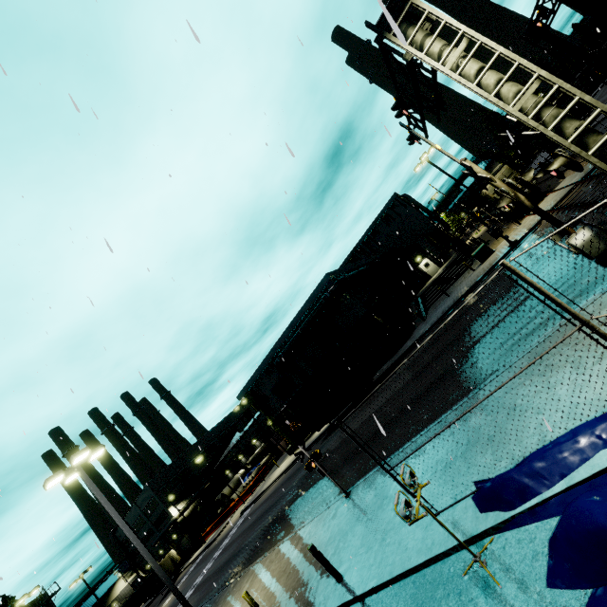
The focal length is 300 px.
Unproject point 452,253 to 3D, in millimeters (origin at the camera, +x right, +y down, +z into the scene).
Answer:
(20764, -6921, 42188)

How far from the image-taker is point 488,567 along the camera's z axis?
5.29 meters

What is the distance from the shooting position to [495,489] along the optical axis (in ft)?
19.4

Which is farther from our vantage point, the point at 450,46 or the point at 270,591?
the point at 270,591

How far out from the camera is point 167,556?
172 ft

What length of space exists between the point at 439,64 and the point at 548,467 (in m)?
8.73

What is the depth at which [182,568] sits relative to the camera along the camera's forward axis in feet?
172

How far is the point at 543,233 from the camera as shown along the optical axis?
18344mm

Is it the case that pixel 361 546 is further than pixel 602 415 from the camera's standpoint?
Yes

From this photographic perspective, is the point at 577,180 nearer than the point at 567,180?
Yes

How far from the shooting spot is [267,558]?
1584cm

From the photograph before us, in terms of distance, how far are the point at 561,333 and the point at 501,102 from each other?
20.3 ft

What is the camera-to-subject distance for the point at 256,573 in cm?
1556

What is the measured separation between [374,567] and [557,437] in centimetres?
552

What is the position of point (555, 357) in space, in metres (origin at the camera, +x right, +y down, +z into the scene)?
(6.53, 1.39, 7.87)

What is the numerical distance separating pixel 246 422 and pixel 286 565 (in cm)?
5044

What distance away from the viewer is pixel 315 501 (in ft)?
56.6

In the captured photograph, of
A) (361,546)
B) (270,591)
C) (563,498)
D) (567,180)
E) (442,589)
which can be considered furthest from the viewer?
(567,180)

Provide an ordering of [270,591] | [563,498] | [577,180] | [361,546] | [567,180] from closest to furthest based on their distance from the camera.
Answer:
1. [563,498]
2. [361,546]
3. [270,591]
4. [577,180]
5. [567,180]

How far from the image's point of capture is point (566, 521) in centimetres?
427

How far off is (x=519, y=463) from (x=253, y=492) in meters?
51.0

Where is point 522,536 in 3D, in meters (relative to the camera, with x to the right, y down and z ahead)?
(3.75, 3.99, 5.20)

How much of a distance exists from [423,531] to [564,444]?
3.84 m
